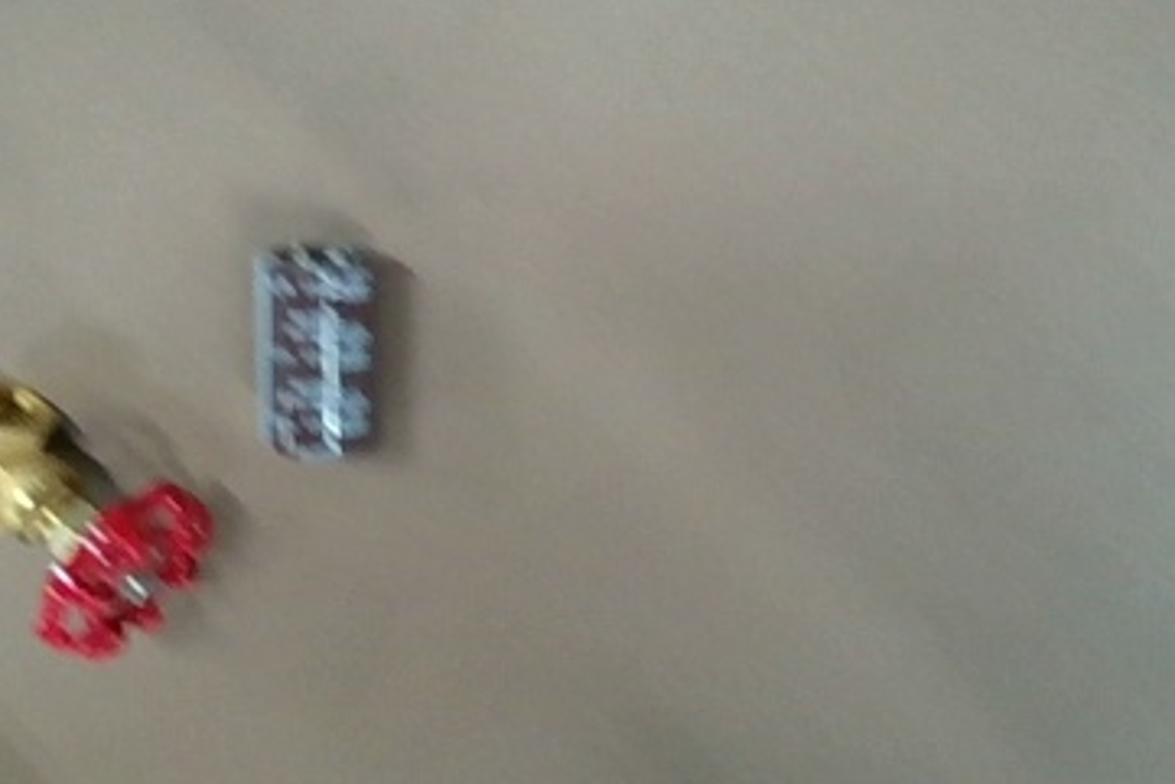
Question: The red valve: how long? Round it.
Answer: My estimate is 2 in.

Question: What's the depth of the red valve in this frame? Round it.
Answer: Maybe 12 in.

